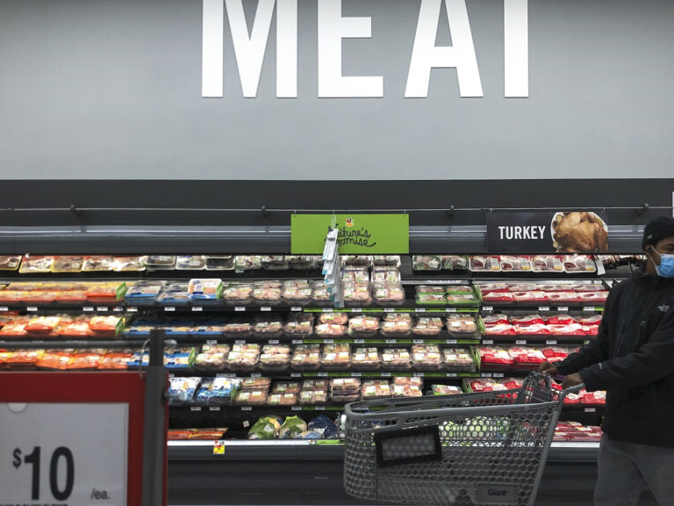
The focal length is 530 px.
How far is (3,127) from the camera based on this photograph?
4.58m

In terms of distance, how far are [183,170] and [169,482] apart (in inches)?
98.1

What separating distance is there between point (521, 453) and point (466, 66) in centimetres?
356

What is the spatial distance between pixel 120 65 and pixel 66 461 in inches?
156

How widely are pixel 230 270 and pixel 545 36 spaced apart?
339 centimetres

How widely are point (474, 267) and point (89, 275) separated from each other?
3.18 m

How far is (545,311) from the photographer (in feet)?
14.5

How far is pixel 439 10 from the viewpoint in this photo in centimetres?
460

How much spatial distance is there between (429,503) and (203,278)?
2.81m

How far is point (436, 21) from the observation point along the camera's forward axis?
4591 mm

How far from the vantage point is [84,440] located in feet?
5.18

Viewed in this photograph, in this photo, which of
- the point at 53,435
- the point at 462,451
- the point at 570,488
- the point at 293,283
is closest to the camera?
the point at 53,435

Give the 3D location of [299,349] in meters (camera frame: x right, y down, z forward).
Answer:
(-0.30, 0.77, 4.22)

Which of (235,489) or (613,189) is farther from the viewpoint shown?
(613,189)

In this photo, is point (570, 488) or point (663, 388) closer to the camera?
point (663, 388)

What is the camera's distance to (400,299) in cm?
409

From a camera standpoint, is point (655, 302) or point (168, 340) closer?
point (168, 340)

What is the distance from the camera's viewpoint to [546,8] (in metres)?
4.64

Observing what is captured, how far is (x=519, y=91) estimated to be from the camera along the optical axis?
4.60 m

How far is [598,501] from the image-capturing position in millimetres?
2207

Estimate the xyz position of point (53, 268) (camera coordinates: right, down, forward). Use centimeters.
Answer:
(-233, 13, 430)

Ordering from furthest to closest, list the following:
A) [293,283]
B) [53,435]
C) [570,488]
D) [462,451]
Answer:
[293,283] → [570,488] → [462,451] → [53,435]

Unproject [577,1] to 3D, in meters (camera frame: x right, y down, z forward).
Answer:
(2.10, -2.20, 4.65)
